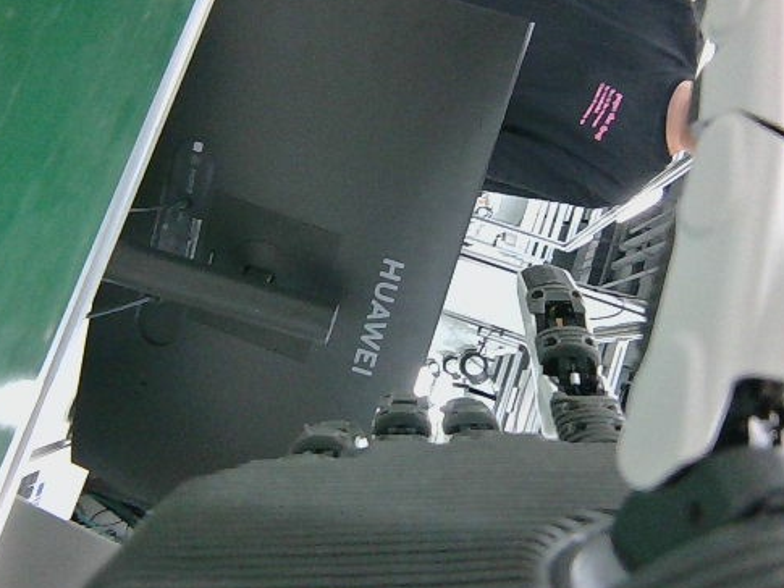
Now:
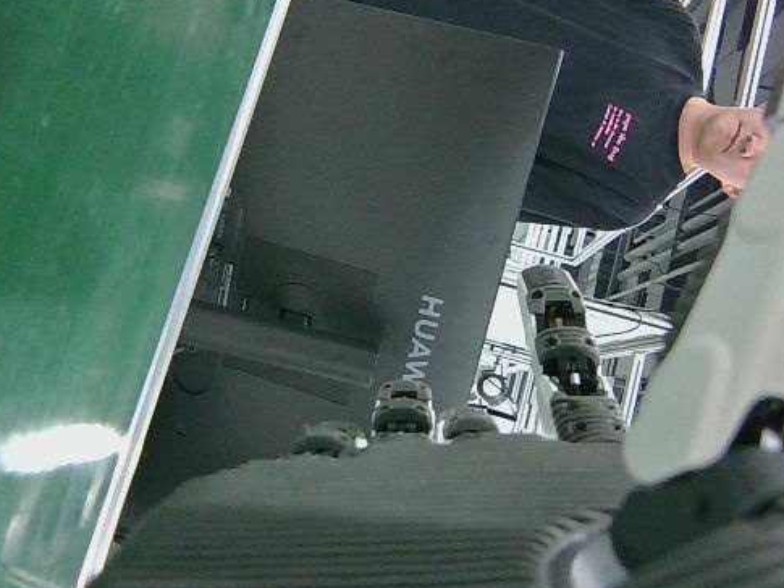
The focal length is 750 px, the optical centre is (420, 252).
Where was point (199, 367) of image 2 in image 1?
[164, 318]
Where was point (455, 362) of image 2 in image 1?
[414, 326]
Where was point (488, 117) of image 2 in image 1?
[458, 84]
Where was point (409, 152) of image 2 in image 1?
[378, 115]
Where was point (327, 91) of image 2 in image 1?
[300, 50]
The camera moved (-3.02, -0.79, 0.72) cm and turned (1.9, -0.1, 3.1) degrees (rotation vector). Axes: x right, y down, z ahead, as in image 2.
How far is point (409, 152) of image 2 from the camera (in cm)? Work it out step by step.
Match in image 1: (378, 115)
Lens distortion: small
With the camera's turn undone = (378, 115) rotated by (-1.9, 0.1, -3.1) degrees = (373, 143)
Disparity in x = 373 - 409 = -36 px
Pixels from centre = 373 - 420 = -47 px
Depth = (focal length × move right - pixels from centre × move ahead) / disparity = (750 × (-3.02) - (-47) × 0.72) / (-36) = (-2265 - (-33.84)) / (-36) = -2231.16 / (-36) = 62.0 cm
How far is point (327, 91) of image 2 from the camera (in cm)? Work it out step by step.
Match in image 1: (300, 50)
Lens distortion: small
With the camera's turn undone = (300, 50) rotated by (-1.9, 0.1, -3.1) degrees = (292, 83)
Disparity in x = 292 - 327 = -35 px
Pixels from centre = 292 - 420 = -128 px
Depth = (focal length × move right - pixels from centre × move ahead) / disparity = (750 × (-3.02) - (-128) × 0.72) / (-35) = (-2265 - (-92.16)) / (-35) = -2172.84 / (-35) = 62.1 cm
